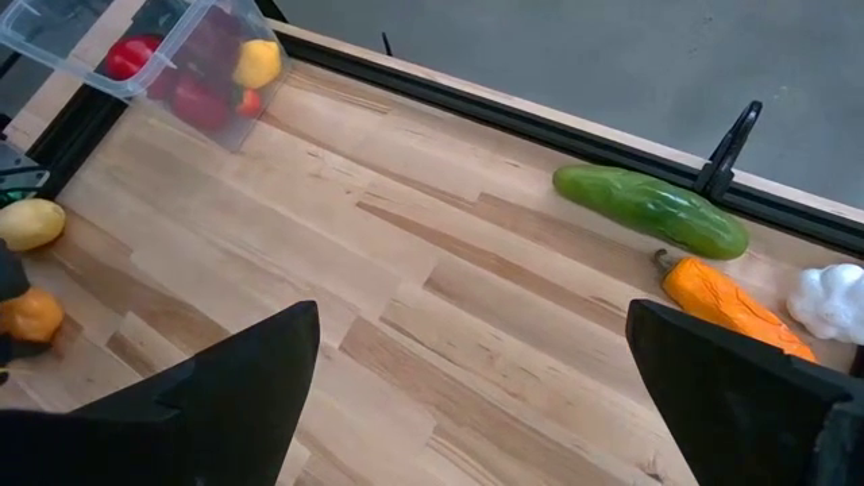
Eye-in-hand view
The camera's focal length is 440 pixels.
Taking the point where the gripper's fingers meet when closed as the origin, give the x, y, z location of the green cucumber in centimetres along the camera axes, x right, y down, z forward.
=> (16.6, -4.7, 25.4)
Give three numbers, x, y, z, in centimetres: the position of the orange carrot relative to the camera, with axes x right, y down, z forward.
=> (22.0, 5.0, 32.9)
